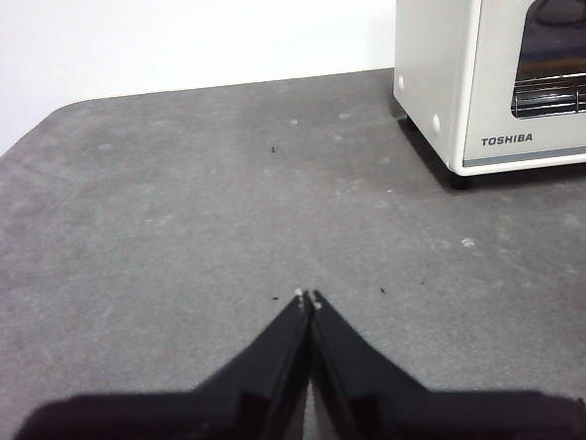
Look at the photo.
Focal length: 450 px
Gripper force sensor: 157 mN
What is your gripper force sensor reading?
157 mN
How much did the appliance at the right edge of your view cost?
I can't tell its price from this photo.
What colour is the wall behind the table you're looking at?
The wall is white.
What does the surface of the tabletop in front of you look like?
It is a mottled dark grey with small specks and pale spots.
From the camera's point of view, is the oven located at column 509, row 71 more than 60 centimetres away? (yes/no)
No
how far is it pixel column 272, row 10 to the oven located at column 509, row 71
Approximately 45.8 centimetres
